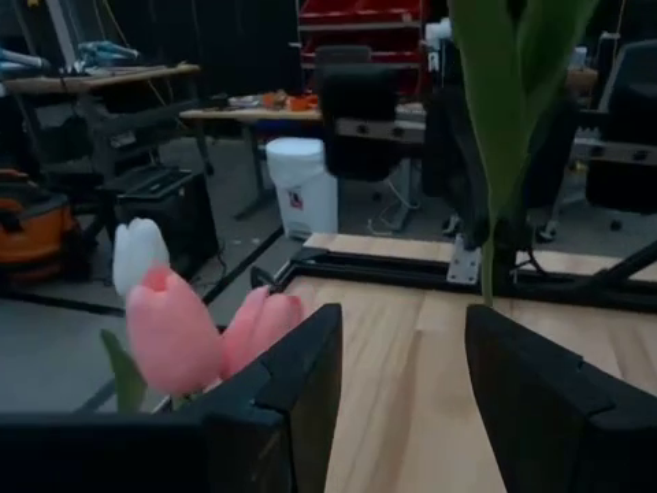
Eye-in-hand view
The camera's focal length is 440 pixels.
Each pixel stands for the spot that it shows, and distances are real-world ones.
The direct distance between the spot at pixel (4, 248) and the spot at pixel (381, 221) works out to 2.09 m.
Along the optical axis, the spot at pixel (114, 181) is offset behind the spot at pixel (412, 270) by 1.70 m.
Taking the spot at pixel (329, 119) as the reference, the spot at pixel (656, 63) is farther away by 2.15 m.
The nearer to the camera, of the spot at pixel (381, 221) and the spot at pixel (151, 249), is the spot at pixel (151, 249).
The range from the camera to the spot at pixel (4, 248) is 2.38 m.
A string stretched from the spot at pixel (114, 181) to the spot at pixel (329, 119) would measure 2.55 m.
